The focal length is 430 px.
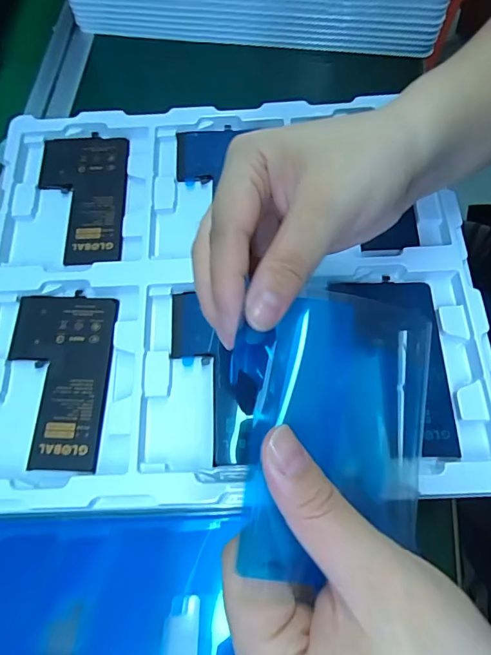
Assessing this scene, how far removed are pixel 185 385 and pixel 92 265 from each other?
0.340ft

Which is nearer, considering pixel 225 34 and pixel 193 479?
pixel 193 479

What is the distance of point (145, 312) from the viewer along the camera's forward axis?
0.912 ft

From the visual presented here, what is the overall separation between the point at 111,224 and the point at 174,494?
0.188m

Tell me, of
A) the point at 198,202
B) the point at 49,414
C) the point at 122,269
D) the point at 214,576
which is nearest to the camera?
the point at 214,576

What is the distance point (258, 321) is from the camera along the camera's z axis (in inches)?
6.64

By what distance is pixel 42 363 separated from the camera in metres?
0.269

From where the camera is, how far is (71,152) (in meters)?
0.329

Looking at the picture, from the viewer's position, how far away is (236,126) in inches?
13.02

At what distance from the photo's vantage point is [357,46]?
371 millimetres

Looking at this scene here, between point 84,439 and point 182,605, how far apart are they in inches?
4.08

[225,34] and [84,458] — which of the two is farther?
[225,34]

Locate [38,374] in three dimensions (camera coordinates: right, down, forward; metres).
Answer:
(-0.129, 0.030, 0.267)

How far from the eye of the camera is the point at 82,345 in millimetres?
271

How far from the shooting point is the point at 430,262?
27.7 cm

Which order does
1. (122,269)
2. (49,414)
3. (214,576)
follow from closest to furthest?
(214,576) < (49,414) < (122,269)

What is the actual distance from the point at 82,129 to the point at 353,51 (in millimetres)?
242

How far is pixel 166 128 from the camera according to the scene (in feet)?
1.076

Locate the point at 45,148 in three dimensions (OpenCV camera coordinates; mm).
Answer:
(-156, -139, 333)

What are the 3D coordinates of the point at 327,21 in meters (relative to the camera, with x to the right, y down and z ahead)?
(0.068, -0.255, 0.357)

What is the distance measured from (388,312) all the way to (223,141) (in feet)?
0.607

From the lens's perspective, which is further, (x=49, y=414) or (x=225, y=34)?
(x=225, y=34)

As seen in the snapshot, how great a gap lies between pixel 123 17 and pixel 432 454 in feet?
1.418
